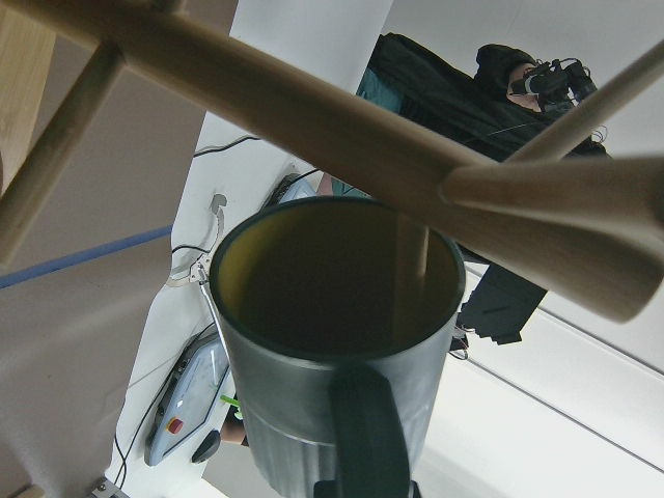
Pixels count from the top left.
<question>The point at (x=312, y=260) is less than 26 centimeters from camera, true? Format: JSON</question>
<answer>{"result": true}</answer>
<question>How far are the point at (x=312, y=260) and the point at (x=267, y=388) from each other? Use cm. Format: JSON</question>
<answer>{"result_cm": 6.2}</answer>
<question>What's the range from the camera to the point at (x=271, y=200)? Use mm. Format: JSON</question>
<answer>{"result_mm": 940}</answer>
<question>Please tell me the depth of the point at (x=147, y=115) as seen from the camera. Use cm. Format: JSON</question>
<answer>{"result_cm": 36.3}</answer>
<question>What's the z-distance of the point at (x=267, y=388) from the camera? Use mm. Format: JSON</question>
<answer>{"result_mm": 129}</answer>
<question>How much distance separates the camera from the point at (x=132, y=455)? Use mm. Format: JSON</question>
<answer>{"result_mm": 942}</answer>
